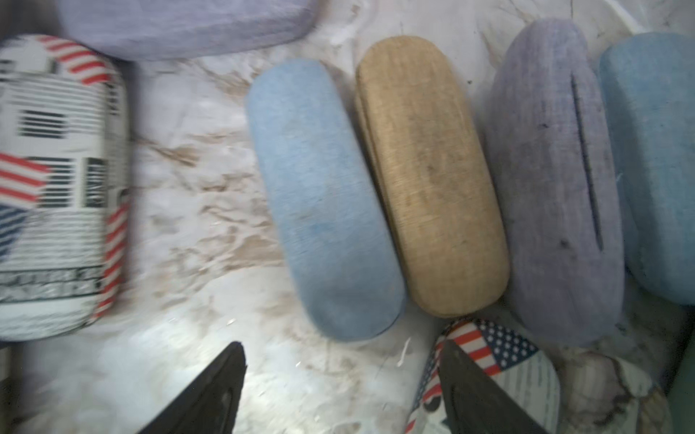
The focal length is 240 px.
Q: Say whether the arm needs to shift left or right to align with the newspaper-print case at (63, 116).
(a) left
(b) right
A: (a) left
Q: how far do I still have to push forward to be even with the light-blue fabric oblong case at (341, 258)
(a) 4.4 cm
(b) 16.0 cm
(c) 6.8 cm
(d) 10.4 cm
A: (a) 4.4 cm
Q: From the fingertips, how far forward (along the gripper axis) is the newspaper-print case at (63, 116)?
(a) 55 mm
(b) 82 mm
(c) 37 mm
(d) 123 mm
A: (b) 82 mm
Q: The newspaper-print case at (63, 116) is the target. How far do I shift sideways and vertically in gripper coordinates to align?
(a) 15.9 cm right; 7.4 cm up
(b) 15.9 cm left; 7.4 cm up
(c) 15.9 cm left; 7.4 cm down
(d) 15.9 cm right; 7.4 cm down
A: (b) 15.9 cm left; 7.4 cm up
